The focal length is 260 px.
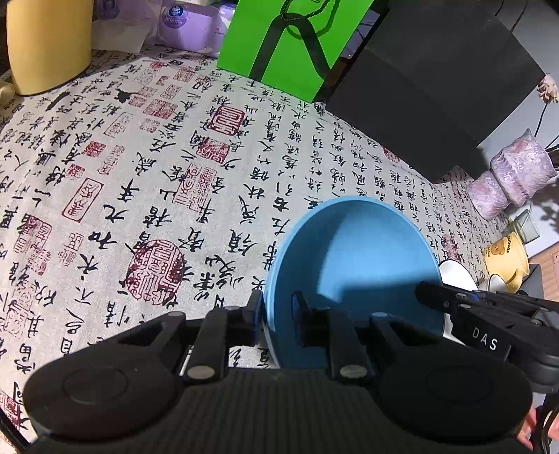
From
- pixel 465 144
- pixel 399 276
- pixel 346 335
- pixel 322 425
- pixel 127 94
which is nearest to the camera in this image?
pixel 322 425

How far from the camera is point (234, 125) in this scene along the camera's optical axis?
0.979ft

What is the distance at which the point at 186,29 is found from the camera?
0.317 metres

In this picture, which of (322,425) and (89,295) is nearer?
(322,425)

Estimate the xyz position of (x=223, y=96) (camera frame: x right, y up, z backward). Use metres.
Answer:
(-0.074, 0.184, -0.314)

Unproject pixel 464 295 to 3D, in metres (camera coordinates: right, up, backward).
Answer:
(0.133, -0.044, -0.148)

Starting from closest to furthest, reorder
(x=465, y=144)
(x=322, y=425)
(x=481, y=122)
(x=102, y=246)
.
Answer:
(x=322, y=425), (x=102, y=246), (x=481, y=122), (x=465, y=144)

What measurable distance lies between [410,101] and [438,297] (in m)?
0.323

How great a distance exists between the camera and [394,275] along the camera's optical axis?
20.4cm

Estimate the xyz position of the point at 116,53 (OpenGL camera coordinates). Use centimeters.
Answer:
(-26.3, 29.2, -28.7)

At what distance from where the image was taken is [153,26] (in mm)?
298

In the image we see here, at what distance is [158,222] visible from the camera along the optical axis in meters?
0.205

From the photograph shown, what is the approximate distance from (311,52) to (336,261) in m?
0.316

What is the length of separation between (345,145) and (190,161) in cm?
23.3

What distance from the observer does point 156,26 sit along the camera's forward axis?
0.992 feet

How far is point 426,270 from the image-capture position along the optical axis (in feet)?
0.614

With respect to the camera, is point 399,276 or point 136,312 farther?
point 399,276

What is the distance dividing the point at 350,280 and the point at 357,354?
0.149 metres

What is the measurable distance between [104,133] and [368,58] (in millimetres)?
370

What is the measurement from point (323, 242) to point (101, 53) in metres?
0.457

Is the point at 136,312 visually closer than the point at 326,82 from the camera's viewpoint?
Yes

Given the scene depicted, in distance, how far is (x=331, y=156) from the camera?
339 millimetres

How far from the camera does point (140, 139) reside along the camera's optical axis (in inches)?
9.31
